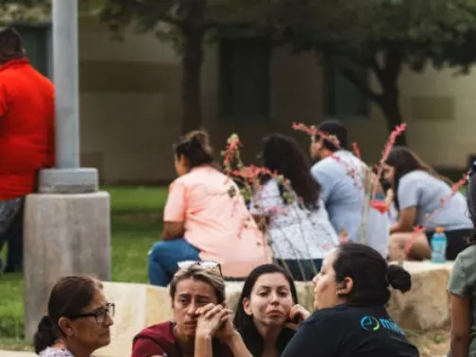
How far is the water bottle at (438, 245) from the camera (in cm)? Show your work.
Endpoints: (438, 227), (438, 262)
Actual span ≈ 25.8 cm
Span in pixels = 262 - 227 = 35 px
Focal length ≈ 1570 px
Distance from the camera = focal length · actual span / span in pixels = 1570 · 25.8 / 35 = 1157.3 cm
